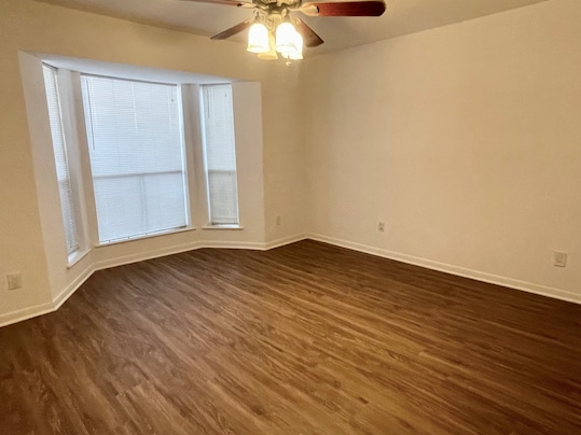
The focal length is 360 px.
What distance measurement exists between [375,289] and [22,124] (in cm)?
322

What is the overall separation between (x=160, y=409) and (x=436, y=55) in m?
3.68

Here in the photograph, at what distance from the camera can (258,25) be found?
229cm

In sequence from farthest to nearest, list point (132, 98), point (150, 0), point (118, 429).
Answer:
point (132, 98), point (150, 0), point (118, 429)

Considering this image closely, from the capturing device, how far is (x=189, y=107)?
14.6 ft

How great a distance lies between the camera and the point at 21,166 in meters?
2.81

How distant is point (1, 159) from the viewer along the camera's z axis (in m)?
2.72

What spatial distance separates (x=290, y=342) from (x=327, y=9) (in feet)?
7.22

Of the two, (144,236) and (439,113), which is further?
(144,236)

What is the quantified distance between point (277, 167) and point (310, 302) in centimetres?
208

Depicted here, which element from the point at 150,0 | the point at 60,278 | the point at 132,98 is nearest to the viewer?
the point at 150,0

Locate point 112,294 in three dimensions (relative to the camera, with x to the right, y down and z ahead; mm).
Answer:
(-1643, 711, 3397)

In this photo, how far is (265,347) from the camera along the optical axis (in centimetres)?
246

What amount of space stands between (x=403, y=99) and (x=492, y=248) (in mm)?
1760

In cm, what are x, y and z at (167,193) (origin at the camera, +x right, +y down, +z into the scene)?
(-153, -31, 453)

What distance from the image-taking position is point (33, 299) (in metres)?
3.00

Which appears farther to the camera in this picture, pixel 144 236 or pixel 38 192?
pixel 144 236

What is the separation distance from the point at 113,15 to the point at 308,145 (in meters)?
2.61

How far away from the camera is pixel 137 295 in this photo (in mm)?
3366

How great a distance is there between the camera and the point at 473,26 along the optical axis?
3153 millimetres

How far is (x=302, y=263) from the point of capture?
13.6ft

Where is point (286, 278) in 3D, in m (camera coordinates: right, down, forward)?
(-0.04, 0.62, 3.70)
